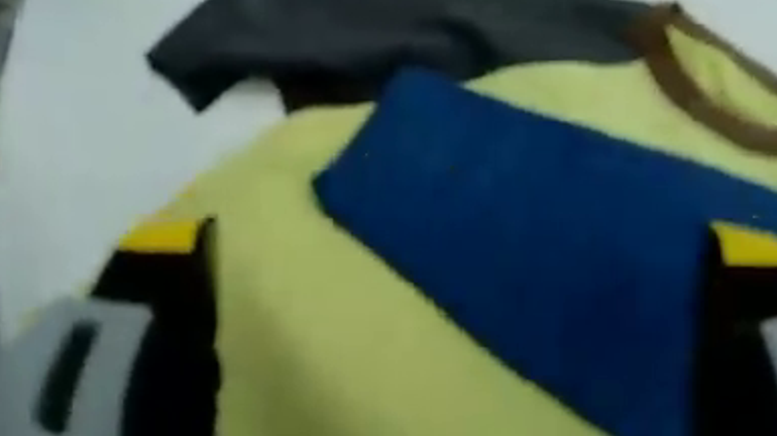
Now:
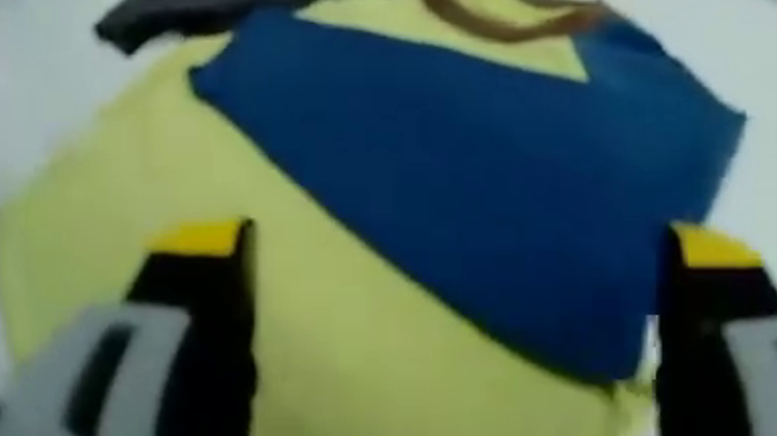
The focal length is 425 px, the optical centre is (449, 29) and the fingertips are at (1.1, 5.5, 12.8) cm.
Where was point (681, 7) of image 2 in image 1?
out of view
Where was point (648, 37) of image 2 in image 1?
out of view
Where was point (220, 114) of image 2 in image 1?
[367, 248]
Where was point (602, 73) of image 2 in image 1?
out of view
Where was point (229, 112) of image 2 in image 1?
[381, 249]
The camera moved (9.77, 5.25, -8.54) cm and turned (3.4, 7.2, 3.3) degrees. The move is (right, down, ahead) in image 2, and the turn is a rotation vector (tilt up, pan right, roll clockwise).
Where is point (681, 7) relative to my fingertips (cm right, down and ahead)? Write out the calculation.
Same point in image 1: out of view, so can't triangulate
Depth by eye ≈ 26.7 cm
Right of the camera ≈ 16.3 cm
Down from the camera ≈ -1.6 cm
From the fingertips = (right, down, depth) - fingertips = (16.3, -1.6, 26.7) - (1.1, 5.5, 12.8) = (15.2, -7.1, 13.9) cm
Between the fingers? no
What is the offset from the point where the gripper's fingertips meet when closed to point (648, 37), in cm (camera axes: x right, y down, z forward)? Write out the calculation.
Same point in image 1: out of view, so can't triangulate
Depth by eye ≈ 23.9 cm
Right of the camera ≈ 12.2 cm
Down from the camera ≈ 0.5 cm
From the fingertips = (right, down, depth) - fingertips = (12.2, 0.5, 23.9) - (1.1, 5.5, 12.8) = (11.1, -5.0, 11.1) cm
Between the fingers? no
